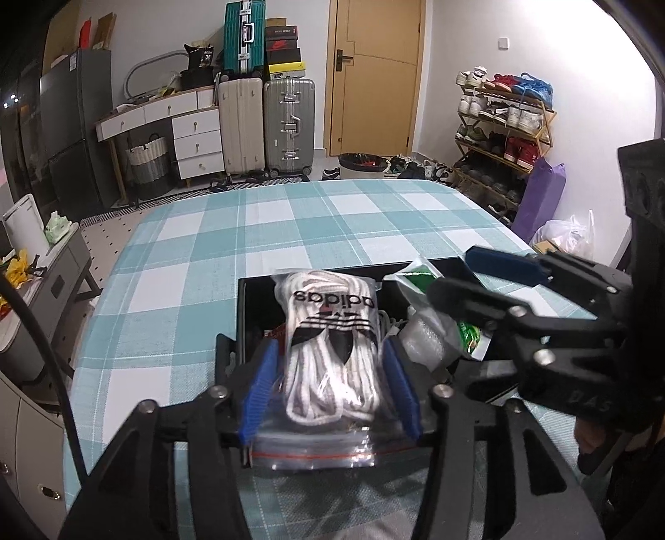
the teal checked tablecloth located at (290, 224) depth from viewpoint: 1.2 ft.
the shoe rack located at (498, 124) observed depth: 3.4 ft.
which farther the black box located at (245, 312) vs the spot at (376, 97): The spot at (376, 97).
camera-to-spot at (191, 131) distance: 4.4 ft.
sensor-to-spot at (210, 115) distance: 4.3 ft.
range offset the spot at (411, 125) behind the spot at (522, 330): 6.9 ft.
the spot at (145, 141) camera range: 4.8 ft.
